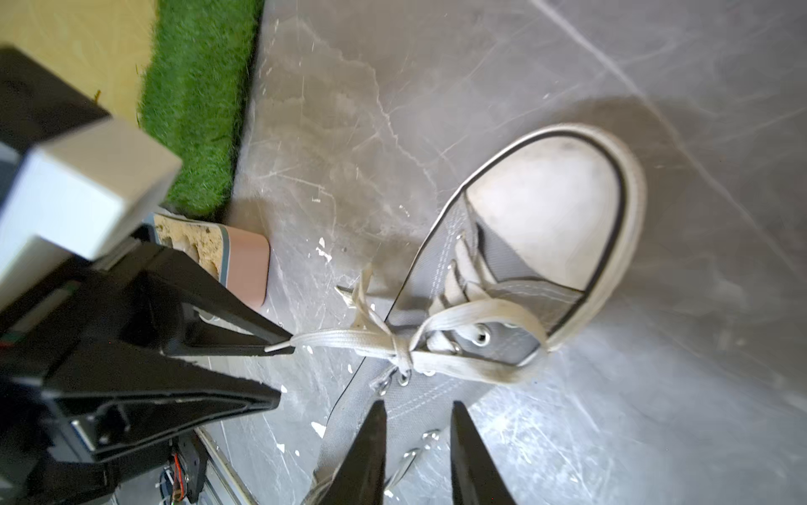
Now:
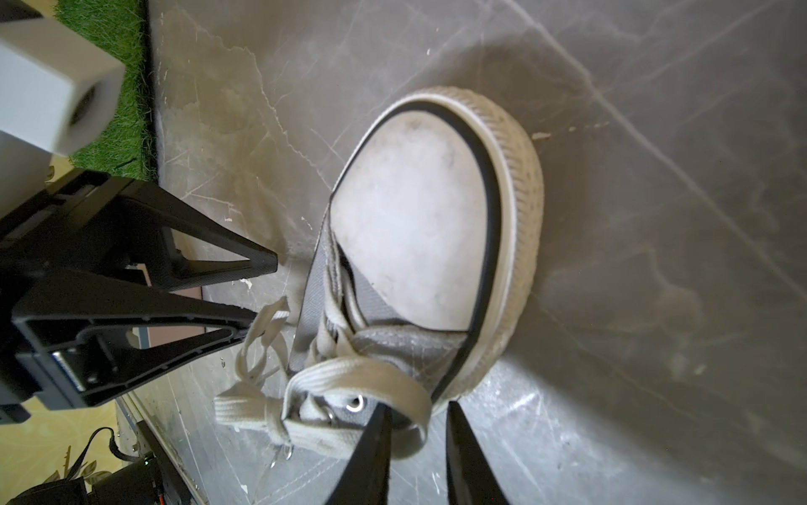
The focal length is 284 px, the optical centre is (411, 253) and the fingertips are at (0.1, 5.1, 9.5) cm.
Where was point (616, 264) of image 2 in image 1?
[684, 264]
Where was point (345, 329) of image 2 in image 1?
[479, 284]
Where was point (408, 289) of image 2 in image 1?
[547, 255]
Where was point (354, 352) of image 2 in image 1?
[492, 298]
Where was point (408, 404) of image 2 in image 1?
[538, 336]
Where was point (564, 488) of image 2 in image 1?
[620, 433]
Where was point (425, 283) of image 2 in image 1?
[563, 252]
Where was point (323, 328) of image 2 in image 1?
[454, 283]
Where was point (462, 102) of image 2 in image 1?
[604, 137]
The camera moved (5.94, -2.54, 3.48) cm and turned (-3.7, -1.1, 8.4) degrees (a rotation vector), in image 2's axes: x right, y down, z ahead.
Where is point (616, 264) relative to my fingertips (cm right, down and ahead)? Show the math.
In image 1: (684, 264)
Lens distortion: small
Without the rotation = (684, 264) rotated by (3.7, 1.1, -8.4) degrees = (693, 204)
Parallax in x = 693 - 616 = 77 px
Pixels from centre = 693 - 411 = 282 px
Depth = (focal length * move right - pixels from centre * move ahead) / parallax = (284 * 5.94 - 282 * 3.48) / 77 = (1686.96 - 981.36) / 77 = 705.6 / 77 = 9.2 cm
Right of the camera = (x - centre x) * depth / focal length = (616 - 411) * 9.2 / 284 = 6.6 cm
Down from the camera = (y - centre y) * depth / focal length = (264 - 253) * 9.2 / 284 = 0.4 cm
From the fingertips = (right, down, depth) - fingertips = (6.6, 0.4, 9.2) - (0.1, 5.1, 9.5) = (6.5, -4.7, -0.3) cm
Is that point where the fingertips would close? no
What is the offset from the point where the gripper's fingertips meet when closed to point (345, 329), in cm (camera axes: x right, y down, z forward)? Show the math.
In image 1: (479, 284)
Lens distortion: small
Without the rotation = (479, 284) rotated by (3.7, 1.1, -8.4) degrees = (487, 255)
Parallax in x = 487 - 345 = 142 px
Pixels from centre = 487 - 411 = 76 px
Depth = (focal length * move right - pixels from centre * move ahead) / parallax = (284 * 5.94 - 76 * 3.48) / 142 = (1686.96 - 264.48) / 142 = 1422.48 / 142 = 10.0 cm
Right of the camera: about -2.4 cm
Down from the camera: about 2.5 cm
From the fingertips = (right, down, depth) - fingertips = (-2.4, 2.5, 10.0) - (0.1, 5.1, 9.5) = (-2.5, -2.6, 0.5) cm
Is that point where the fingertips would close? no
